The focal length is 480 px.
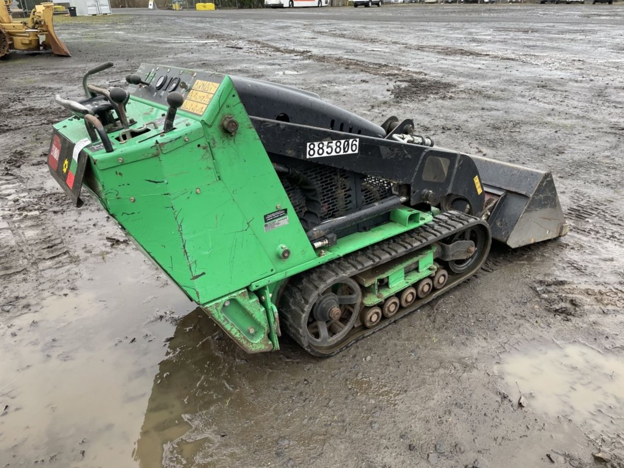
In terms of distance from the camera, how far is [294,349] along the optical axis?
3395 mm

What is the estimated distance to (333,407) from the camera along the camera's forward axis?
291 centimetres

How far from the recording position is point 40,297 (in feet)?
13.3

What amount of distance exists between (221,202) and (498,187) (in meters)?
2.93

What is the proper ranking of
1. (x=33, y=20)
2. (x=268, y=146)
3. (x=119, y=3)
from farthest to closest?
(x=119, y=3) → (x=33, y=20) → (x=268, y=146)

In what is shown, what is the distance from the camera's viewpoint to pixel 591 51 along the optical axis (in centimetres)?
1388

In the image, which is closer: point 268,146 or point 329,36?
point 268,146

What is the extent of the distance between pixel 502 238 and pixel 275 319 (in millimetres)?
2407

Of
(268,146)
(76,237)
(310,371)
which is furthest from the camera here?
(76,237)

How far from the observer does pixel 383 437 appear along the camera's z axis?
8.91 ft

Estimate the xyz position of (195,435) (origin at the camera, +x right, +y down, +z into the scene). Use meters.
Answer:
(-0.67, 1.16, 2.76)

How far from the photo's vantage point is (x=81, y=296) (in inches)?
159

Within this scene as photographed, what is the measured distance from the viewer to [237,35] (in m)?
21.2

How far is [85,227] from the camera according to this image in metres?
5.17

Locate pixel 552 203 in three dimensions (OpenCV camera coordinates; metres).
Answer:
(2.20, -0.28, 4.39)

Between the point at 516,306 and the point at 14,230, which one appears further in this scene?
the point at 14,230

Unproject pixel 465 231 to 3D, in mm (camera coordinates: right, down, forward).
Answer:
(1278, -18, 4016)

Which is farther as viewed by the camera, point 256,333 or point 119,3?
point 119,3

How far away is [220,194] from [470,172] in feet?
7.14

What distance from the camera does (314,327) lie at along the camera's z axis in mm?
3301

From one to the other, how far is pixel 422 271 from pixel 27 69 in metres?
15.4

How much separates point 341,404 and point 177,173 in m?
1.68

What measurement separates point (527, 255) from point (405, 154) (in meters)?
1.94
